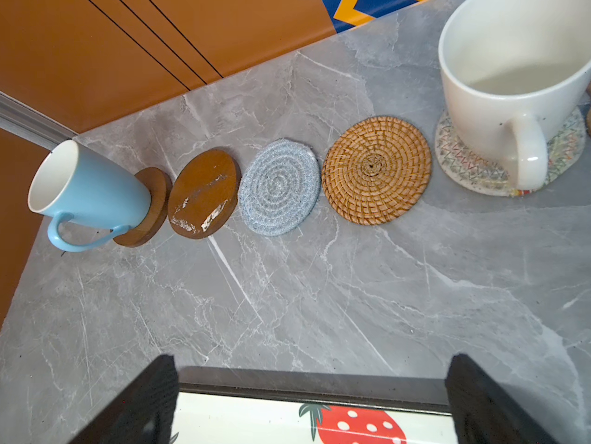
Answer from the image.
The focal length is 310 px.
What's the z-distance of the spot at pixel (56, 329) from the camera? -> It's about 47.2 cm away.
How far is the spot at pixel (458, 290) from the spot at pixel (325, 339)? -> ~11.6 cm
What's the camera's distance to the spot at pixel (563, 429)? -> Roughly 18.9 cm from the viewpoint.
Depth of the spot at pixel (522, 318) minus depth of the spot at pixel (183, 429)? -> I'd say -10.4 cm.
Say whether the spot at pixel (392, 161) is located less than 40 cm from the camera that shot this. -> yes
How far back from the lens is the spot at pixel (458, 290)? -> Estimated at 23.6 cm.
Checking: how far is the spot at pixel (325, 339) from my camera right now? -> Its depth is about 27.8 cm.
